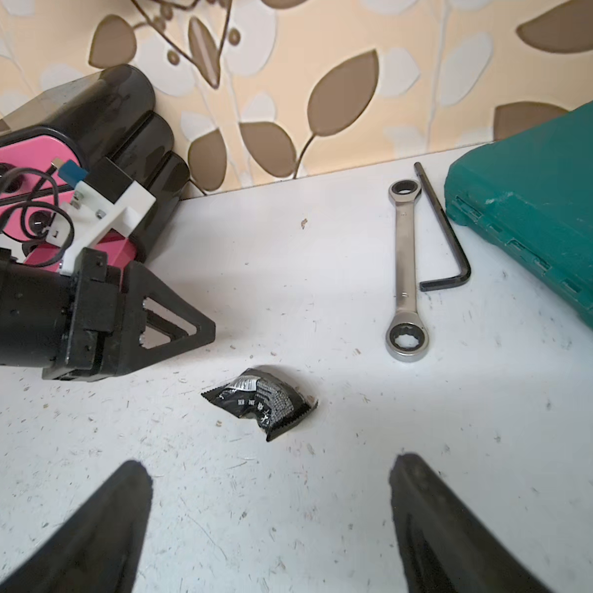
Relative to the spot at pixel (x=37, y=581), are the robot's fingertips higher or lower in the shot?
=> higher
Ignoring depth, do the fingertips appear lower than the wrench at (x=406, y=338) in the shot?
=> yes
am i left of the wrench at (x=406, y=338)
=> yes
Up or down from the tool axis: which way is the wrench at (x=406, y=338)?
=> down
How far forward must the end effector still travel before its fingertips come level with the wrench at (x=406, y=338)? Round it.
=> around 7 inches
